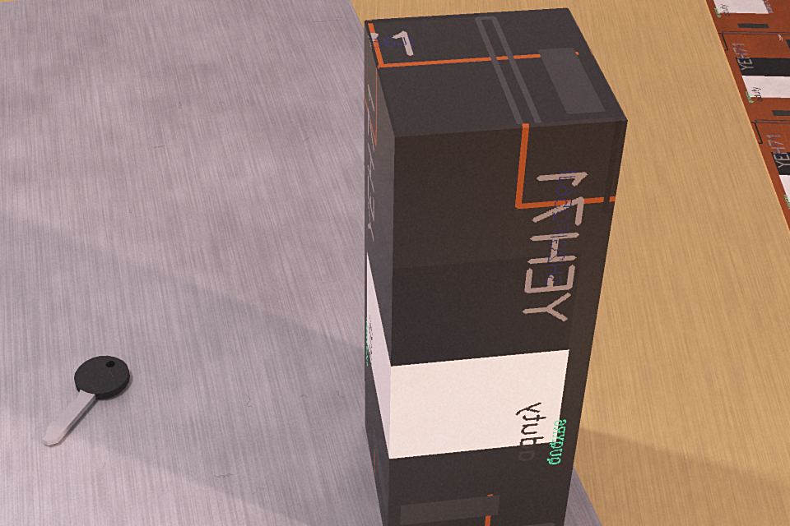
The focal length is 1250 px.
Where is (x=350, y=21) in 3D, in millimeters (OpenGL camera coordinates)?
(-28, 149, -773)

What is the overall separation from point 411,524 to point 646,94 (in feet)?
1.159

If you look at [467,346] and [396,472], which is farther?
[396,472]

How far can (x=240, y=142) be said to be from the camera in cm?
66.9

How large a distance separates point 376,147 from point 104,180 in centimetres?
29.0

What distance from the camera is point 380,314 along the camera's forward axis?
418mm

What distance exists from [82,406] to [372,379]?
0.430ft

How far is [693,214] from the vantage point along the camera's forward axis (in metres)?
0.629

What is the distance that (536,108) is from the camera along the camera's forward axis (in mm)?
355

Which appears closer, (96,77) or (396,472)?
(396,472)

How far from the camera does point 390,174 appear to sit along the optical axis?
0.360 metres

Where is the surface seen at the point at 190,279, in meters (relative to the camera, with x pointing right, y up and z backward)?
(-0.095, -0.007, -0.582)

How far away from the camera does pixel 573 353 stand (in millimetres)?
409

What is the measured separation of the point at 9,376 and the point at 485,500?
8.50 inches

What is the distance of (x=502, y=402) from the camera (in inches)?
16.50

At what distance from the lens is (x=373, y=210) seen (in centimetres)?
41.4

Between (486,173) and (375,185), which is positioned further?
(375,185)
